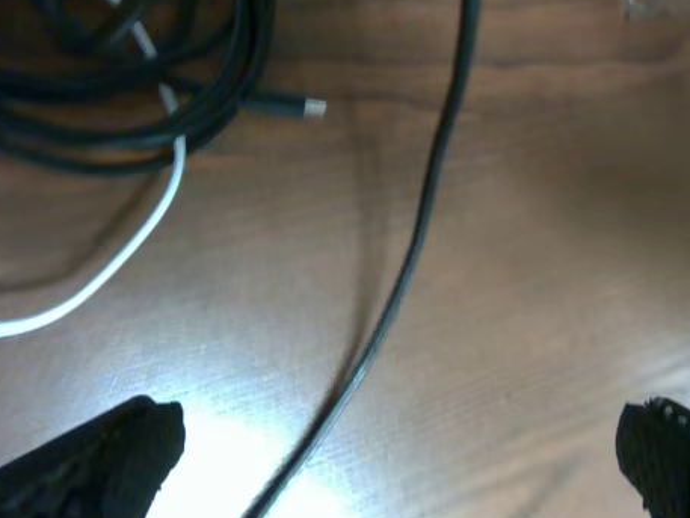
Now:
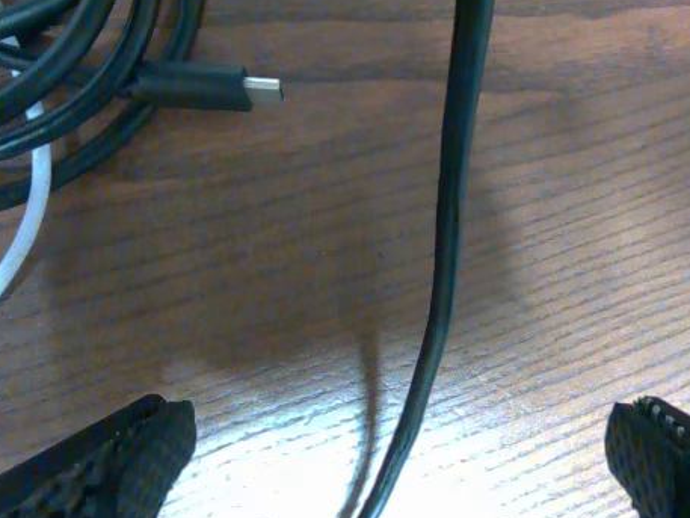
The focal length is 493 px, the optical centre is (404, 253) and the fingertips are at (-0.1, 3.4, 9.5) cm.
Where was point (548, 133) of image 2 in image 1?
[473, 141]
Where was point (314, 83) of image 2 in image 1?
[335, 101]
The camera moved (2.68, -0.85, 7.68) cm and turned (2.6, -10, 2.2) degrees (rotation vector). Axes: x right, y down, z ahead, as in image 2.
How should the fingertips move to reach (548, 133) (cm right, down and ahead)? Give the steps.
Match in image 1: (473, 141)
Lens distortion: small
Without the rotation = (473, 141) rotated by (-2.6, 10, -2.2) degrees = (559, 156)
Shift in y = 156 − 133 = 23 px
Pixels from centre = 156 − 253 = -97 px
Depth = (focal length × move down − pixels from centre × move ahead) / shift = (493 × (-0.85) − (-97) × 7.68) / 23 = (-419.05 − (-744.96)) / 23 = 325.91 / 23 = 14.2 cm
Right of the camera = (x − centre x) × depth / focal length = (548 − 404) × 14.2 / 493 = 4.1 cm
Down from the camera = (y − centre y) × depth / focal length = (133 − 253) × 14.2 / 493 = -3.5 cm
Offset = (right, down, depth) − fingertips = (4.1, -3.5, 14.2) − (-0.1, 3.4, 9.5) = (4.2, -6.9, 4.7) cm
Would the fingertips close on that exact spot? no
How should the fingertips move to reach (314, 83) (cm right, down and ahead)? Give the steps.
Match in image 1: (335, 101)
Lens distortion: small
Without the rotation = (335, 101) rotated by (-2.6, 10, -2.2) degrees = (417, 128)
Shift in x = 417 − 314 = 103 px
Pixels from centre = 417 − 404 = 13 px
Depth = (focal length × move right − pixels from centre × move ahead) / shift = (493 × 2.68 − 13 × 7.68) / 103 = (1321.24 − 99.84) / 103 = 1221.4 / 103 = 11.9 cm
Right of the camera = (x − centre x) × depth / focal length = (314 − 404) × 11.9 / 493 = -2.2 cm
Down from the camera = (y − centre y) × depth / focal length = (83 − 253) × 11.9 / 493 = -4.1 cm
Offset = (right, down, depth) − fingertips = (-2.2, -4.1, 11.9) − (-0.1, 3.4, 9.5) = (-2.1, -7.5, 2.4) cm
Would the fingertips close on that exact spot? no
